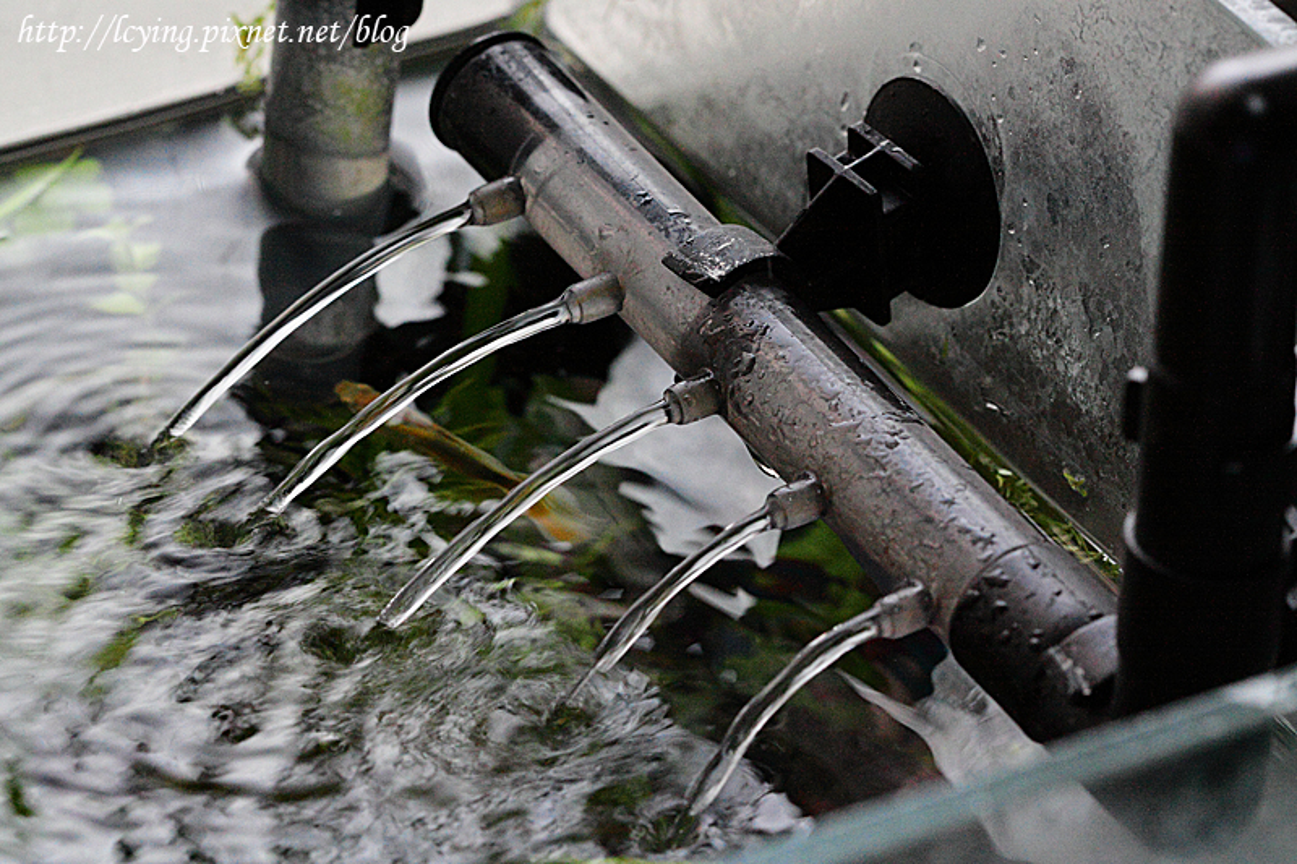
**the black plastic pipe at (790, 384) how wide
Give it in cm. A rough figure will do.**
around 2 cm

**At what distance from the camera does the black plastic pipe at (790, 384) appear, in cm? A rough figure will do.**
around 39 cm

